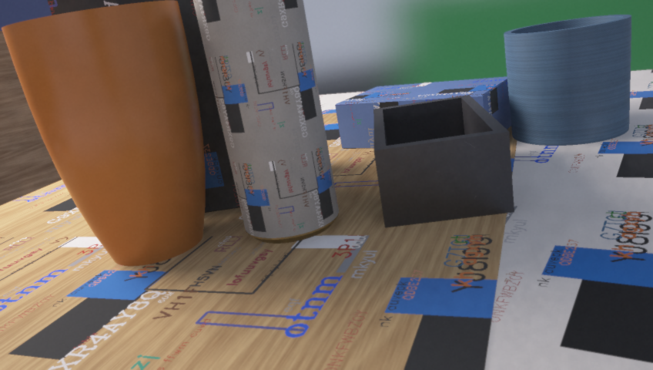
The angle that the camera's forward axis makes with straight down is 73 degrees.
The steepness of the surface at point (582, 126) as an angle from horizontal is 89 degrees.
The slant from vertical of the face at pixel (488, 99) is 0 degrees.
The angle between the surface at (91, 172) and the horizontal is 84 degrees.
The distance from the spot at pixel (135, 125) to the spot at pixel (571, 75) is 26.7 cm.
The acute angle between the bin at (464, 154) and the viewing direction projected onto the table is 8 degrees.
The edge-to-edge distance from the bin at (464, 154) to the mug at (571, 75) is 3.7 cm.
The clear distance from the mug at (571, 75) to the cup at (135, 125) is 21.5 cm.
